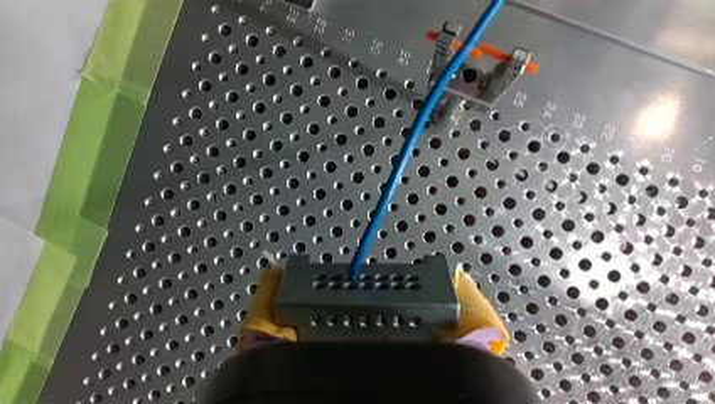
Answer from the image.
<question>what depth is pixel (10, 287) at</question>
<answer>About 14.8 in</answer>
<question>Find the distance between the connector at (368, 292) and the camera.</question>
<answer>About 4.6 in</answer>
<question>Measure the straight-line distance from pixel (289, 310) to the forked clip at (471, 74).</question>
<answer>About 5.8 in</answer>
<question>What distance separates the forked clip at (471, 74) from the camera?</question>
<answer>About 8.6 in</answer>
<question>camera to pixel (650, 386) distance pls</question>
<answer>About 13.3 in</answer>
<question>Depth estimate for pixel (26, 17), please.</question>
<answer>About 14.1 in</answer>
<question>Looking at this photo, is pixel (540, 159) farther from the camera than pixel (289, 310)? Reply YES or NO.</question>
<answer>YES</answer>
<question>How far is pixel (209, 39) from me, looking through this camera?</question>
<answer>About 13.7 in</answer>
